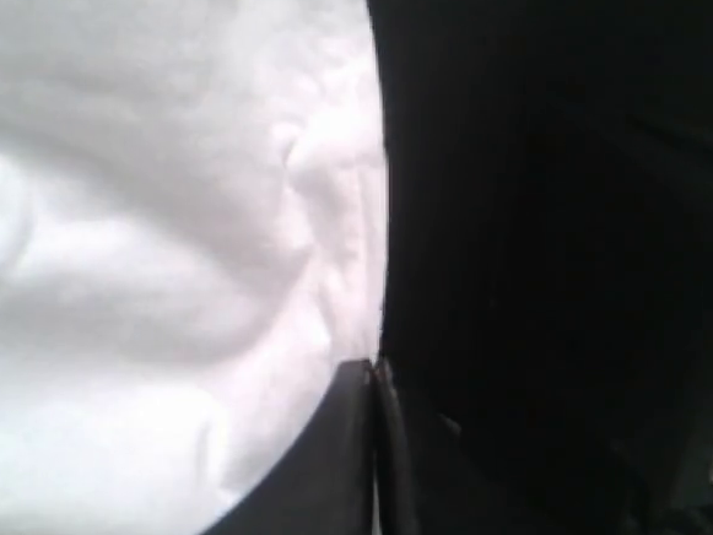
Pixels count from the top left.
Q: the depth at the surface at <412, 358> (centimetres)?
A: Its depth is about 20.2 centimetres.
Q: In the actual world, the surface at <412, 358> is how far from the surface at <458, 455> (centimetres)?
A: It comes to 12.0 centimetres.
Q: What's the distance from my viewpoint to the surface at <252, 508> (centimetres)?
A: Somewhere near 7.1 centimetres.
